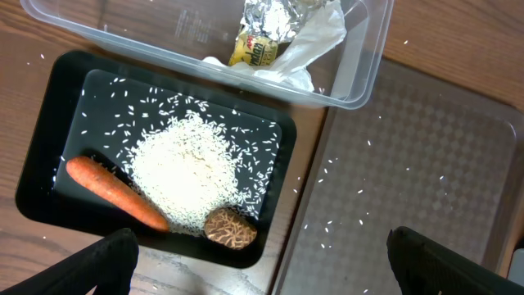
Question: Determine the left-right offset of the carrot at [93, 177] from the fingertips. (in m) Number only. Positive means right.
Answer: -0.192

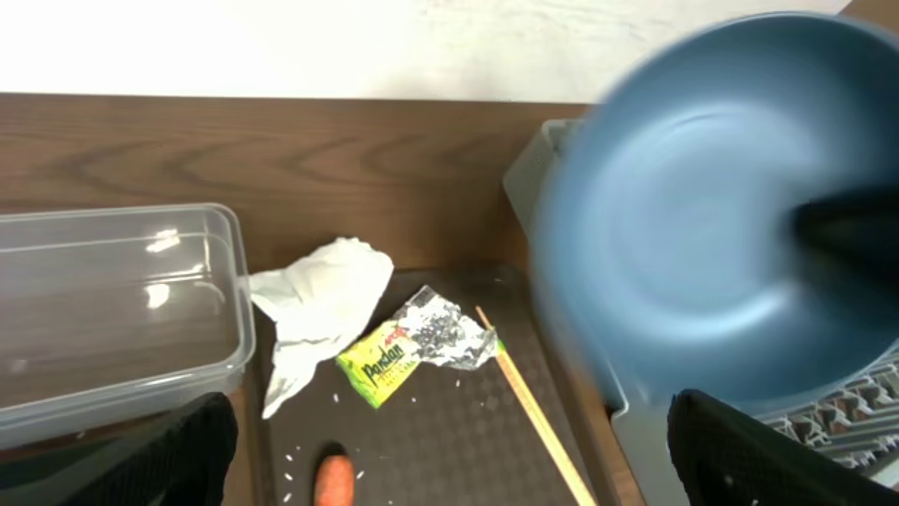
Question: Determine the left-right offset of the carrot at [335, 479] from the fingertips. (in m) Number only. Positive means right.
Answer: -0.089

